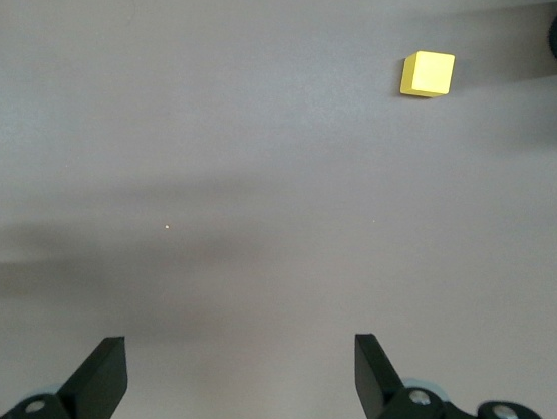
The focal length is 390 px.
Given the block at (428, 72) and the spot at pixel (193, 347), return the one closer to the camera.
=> the block at (428, 72)
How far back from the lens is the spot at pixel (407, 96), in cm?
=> 55.8 cm
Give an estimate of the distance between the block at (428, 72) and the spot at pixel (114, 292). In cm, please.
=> 56.0 cm
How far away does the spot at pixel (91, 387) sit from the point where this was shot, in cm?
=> 11.9 cm
